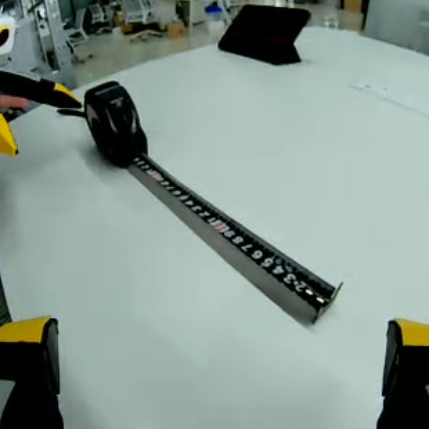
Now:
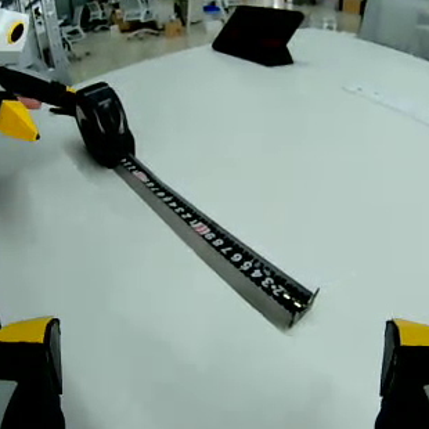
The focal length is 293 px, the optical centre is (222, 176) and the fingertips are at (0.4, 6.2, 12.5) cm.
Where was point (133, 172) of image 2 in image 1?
[147, 171]
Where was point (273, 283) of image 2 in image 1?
[295, 279]
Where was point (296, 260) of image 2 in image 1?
[316, 256]
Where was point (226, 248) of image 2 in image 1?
[246, 245]
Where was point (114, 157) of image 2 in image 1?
[126, 156]
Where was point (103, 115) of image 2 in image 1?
[115, 114]
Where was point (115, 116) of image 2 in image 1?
[127, 115]
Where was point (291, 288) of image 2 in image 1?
[313, 283]
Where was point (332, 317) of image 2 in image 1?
[354, 312]
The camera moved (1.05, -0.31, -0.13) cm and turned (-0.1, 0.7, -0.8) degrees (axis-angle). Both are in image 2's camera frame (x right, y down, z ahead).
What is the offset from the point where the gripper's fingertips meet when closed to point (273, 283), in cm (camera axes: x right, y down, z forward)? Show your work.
Match in image 1: (295, 279)
Lens distortion: too large to triangulate
Depth by eye ≈ 18.1 cm
Right of the camera ≈ 3.3 cm
Down from the camera ≈ 6.9 cm
Offset = (right, down, depth) − fingertips = (3.3, 6.9, 18.1) − (0.4, 6.2, 12.5) = (2.9, 0.7, 5.6) cm
Between the fingers? no
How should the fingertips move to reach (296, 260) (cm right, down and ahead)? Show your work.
Match in image 1: (316, 256)
Lens distortion: too large to triangulate
Depth by eye ≈ 21.0 cm
Right of the camera ≈ 5.6 cm
Down from the camera ≈ 6.3 cm
Offset = (right, down, depth) − fingertips = (5.6, 6.3, 21.0) − (0.4, 6.2, 12.5) = (5.2, 0.1, 8.5) cm
Between the fingers? no
